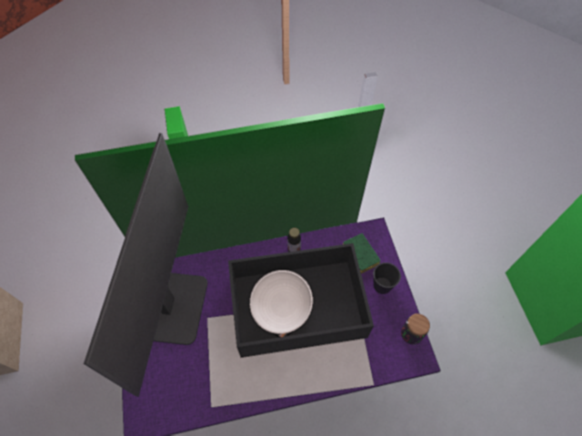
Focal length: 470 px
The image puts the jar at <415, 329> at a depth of 1.32 m.
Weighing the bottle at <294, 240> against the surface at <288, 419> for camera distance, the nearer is the bottle at <294, 240>.
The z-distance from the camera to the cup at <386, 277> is 1.50 m.
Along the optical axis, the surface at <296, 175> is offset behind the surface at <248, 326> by 0.22 m.
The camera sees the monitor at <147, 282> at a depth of 1.18 m.
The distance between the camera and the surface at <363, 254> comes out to 1.51 m.
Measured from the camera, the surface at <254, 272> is 1.48 m away.
